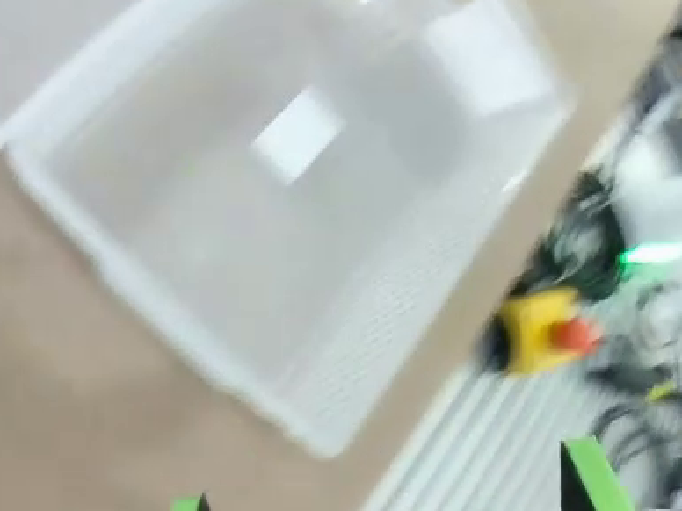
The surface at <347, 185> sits 43.7 centimeters from the camera.
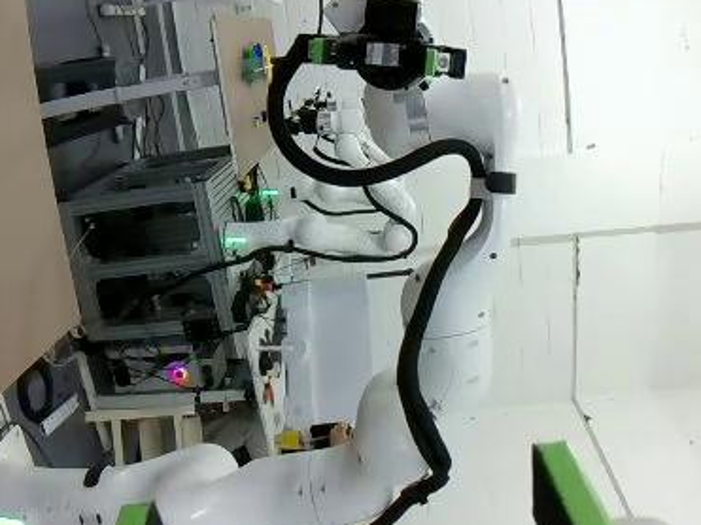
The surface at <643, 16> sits 333.5 centimeters from the camera.
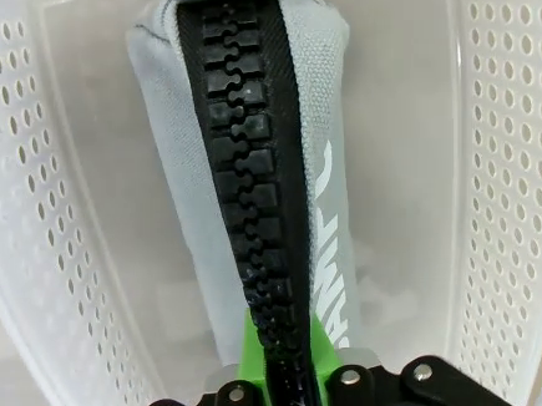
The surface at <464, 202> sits 21.7 centimeters from the camera.
